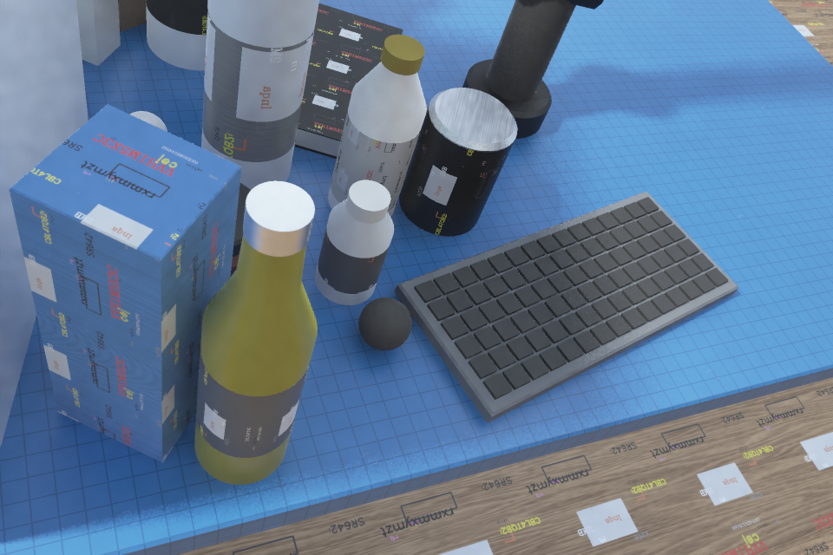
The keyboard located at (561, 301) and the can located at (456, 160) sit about 147 millimetres from each other.
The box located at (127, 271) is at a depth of 350 millimetres.
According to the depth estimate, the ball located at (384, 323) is 555 millimetres from the camera.
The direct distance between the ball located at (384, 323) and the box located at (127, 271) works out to 235 millimetres.
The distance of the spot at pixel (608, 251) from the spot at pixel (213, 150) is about 353 millimetres.
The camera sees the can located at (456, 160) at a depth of 601 millimetres.
